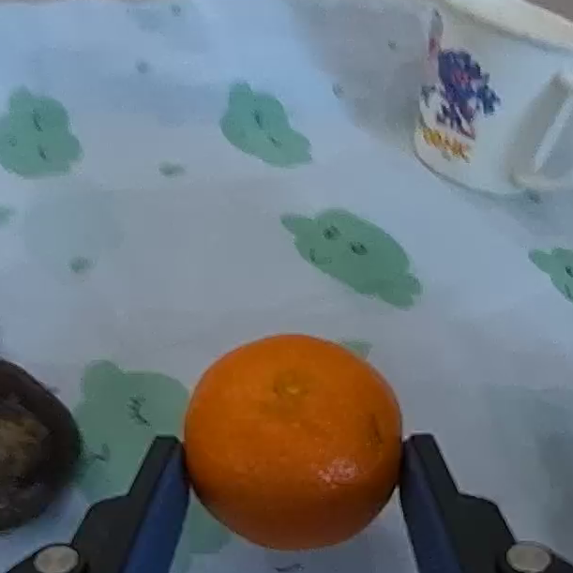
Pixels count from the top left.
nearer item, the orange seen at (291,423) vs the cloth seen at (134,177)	The orange.
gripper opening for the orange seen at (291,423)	4.3 cm.
